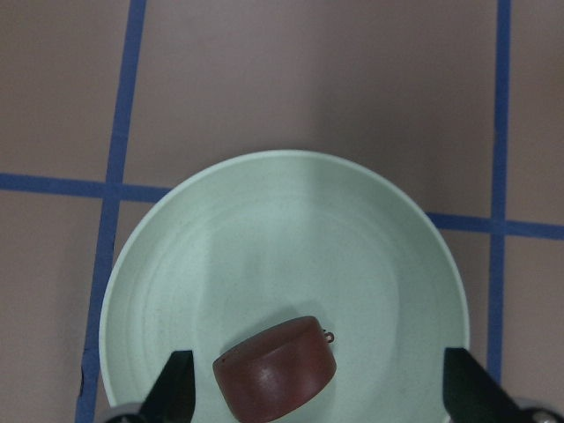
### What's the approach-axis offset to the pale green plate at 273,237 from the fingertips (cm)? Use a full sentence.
To be level with the pale green plate at 273,237, the gripper must still advance 8.6 centimeters.

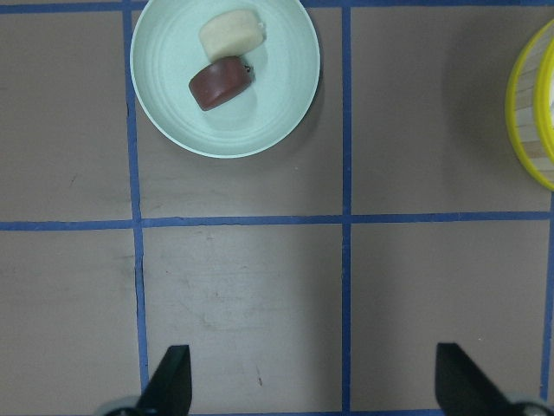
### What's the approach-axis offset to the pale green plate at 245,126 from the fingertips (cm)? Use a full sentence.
To be level with the pale green plate at 245,126, the gripper must still advance 30.2 centimeters.

